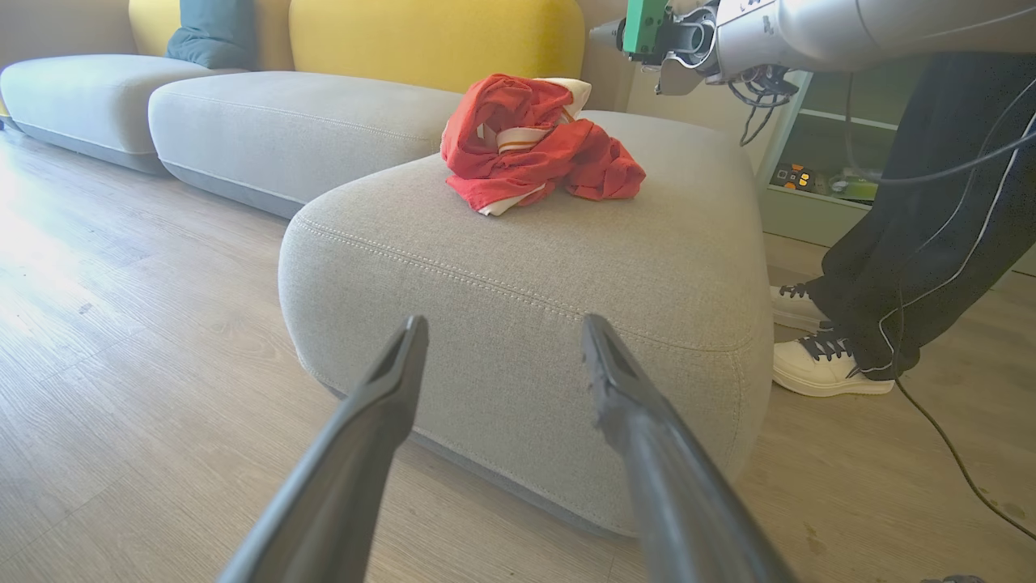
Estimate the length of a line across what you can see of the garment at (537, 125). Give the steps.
Physical span ≈ 12.4 cm
Edge pixels: (531, 79), (547, 195)
Apparent span = √((547 - 531)² + (195 - 79)²) = 117 px
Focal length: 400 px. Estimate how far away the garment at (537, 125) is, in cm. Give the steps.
Distance = focal length × physical span / apparent span = 400 × 12.4 / 117 = 42.4 cm
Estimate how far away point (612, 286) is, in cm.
35.2
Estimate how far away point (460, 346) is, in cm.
38.7
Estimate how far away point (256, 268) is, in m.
0.977
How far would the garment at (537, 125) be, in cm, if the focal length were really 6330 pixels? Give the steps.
Distance = focal length × physical span / apparent span = 6330 × 12.4 / 117 = 670.9 cm
